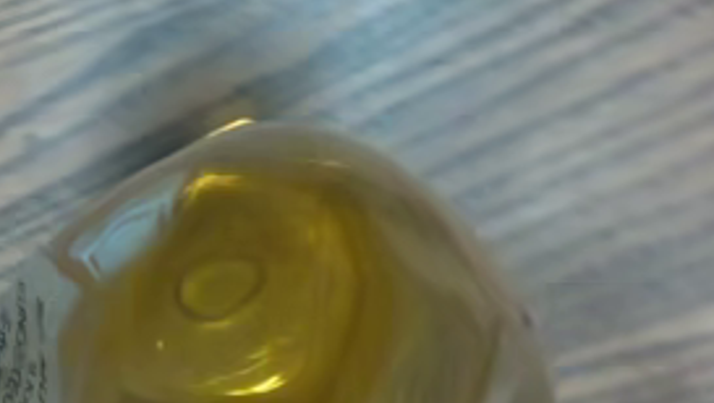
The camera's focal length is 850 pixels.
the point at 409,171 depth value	22.9 cm
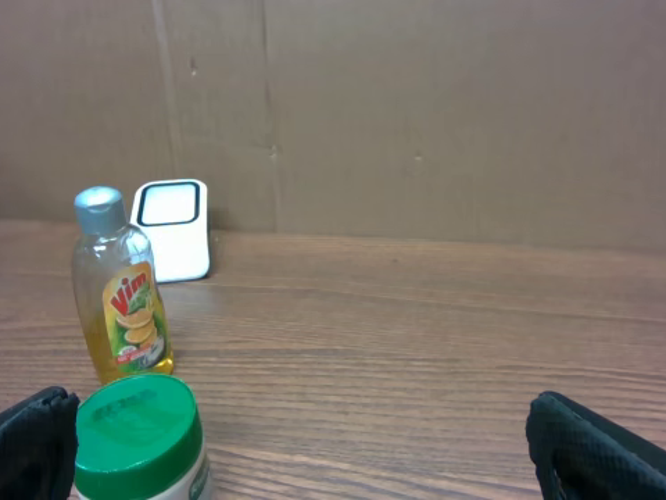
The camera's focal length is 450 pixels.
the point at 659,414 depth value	34.2 cm
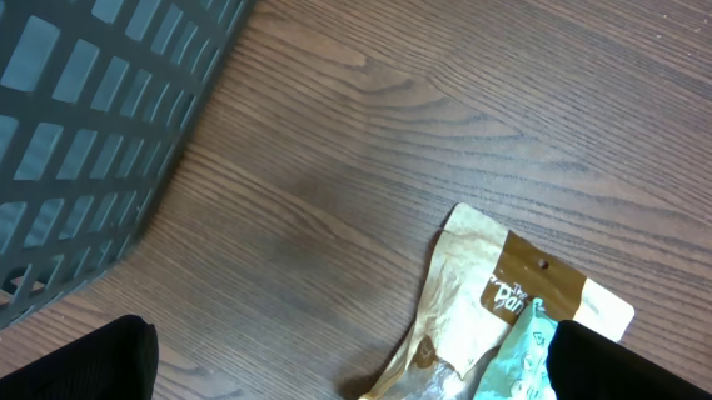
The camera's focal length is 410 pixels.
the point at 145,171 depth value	26.4 cm
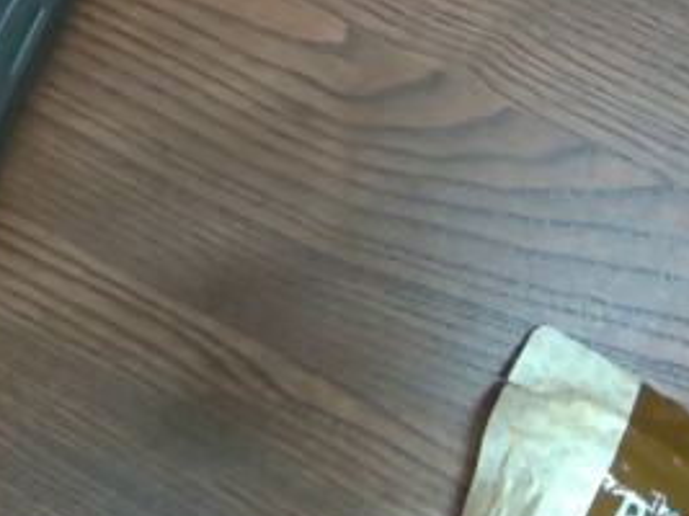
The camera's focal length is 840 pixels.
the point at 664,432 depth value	30.6 cm
